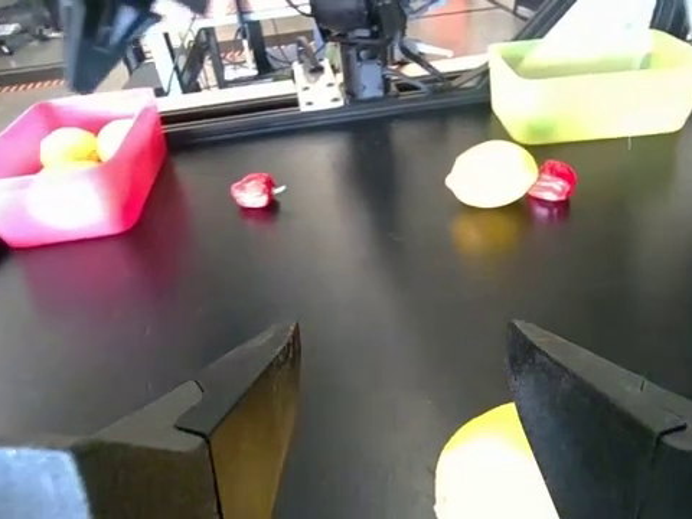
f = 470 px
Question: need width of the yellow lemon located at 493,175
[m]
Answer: The physical width of the yellow lemon located at 493,175 comes out to 0.060 metres.

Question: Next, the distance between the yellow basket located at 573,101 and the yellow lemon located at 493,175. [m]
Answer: The yellow lemon located at 493,175 lies at a distance from the yellow basket located at 573,101 of about 0.137 metres.

